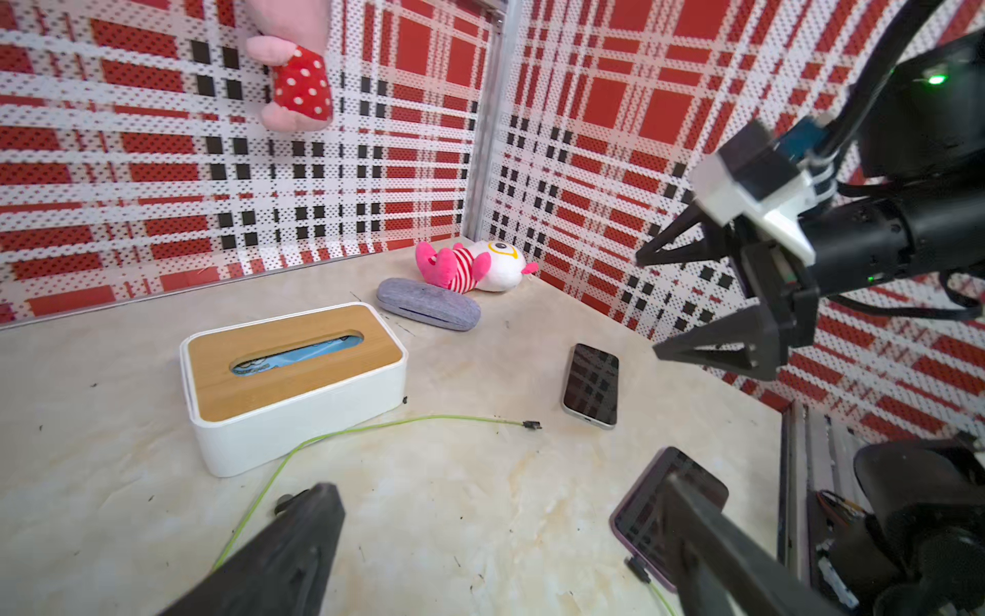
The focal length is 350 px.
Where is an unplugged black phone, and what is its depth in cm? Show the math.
Pixel: (593, 370)
Endpoints: (566, 381), (617, 391)
Span in the image = √((617 − 566)² + (391 − 381)²) = 52 px
Real span ≈ 7.3 cm
Distance from the camera = focal length × real span / span in the image = 350 × 7.3 / 52 = 49.1 cm
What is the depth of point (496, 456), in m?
0.362
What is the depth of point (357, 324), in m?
0.396
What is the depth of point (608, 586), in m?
0.283
